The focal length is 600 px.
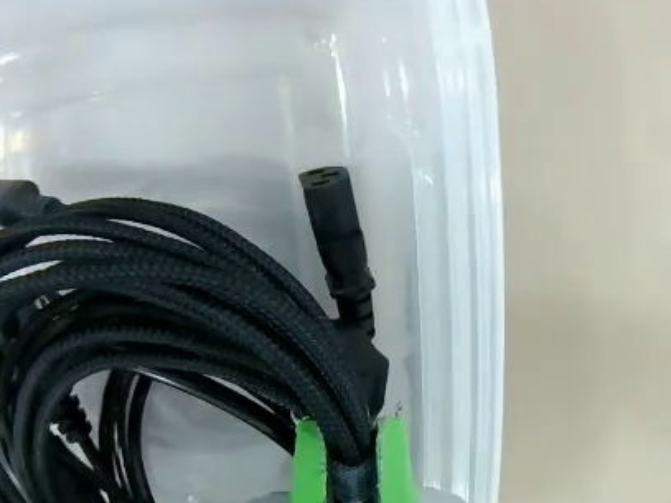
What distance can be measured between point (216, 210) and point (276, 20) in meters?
0.074

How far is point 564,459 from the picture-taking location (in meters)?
0.256

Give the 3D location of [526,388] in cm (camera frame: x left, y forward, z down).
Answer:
(-8.4, 24.8, 5.9)

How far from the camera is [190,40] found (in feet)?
0.671

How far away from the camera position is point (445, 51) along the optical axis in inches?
4.48

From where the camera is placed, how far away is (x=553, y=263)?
235 mm

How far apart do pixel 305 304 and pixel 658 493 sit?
0.245 metres

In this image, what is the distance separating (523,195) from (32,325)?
0.181 metres

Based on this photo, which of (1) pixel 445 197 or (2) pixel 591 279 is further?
(2) pixel 591 279

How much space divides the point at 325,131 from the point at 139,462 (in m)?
0.156

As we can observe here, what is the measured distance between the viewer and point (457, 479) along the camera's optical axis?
0.137 meters

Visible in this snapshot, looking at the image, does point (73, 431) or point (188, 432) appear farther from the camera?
point (188, 432)

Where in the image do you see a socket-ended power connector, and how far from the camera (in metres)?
(337, 235), 0.184 metres

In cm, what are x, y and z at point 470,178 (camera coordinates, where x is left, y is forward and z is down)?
(-2.8, 12.0, -1.5)

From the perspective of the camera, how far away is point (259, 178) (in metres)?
0.221

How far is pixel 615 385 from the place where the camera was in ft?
0.813

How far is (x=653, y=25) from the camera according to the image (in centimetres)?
21.2

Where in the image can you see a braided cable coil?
[127,271]

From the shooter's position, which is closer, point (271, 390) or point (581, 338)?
point (271, 390)
